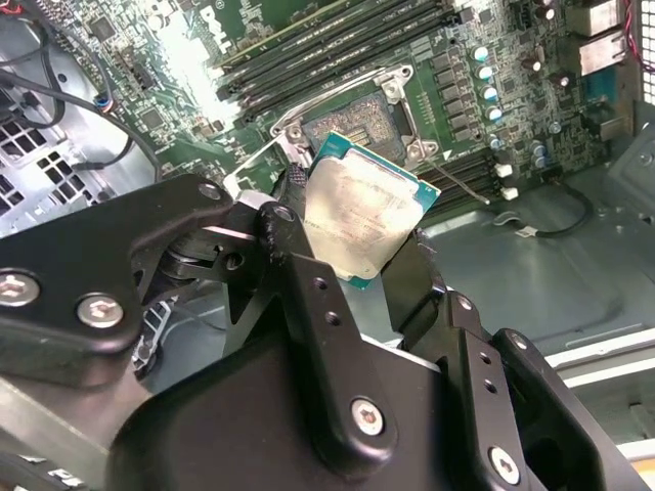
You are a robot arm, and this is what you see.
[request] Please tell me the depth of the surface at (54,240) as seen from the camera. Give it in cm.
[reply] Approximately 6.8 cm
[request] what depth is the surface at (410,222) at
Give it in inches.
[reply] Approximately 5.7 in
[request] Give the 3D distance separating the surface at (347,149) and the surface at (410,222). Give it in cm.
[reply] Approximately 3.5 cm
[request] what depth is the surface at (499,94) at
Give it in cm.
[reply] Approximately 26.4 cm
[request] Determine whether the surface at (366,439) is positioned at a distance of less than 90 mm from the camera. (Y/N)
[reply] Y
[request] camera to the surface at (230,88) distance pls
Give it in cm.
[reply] Approximately 25.3 cm
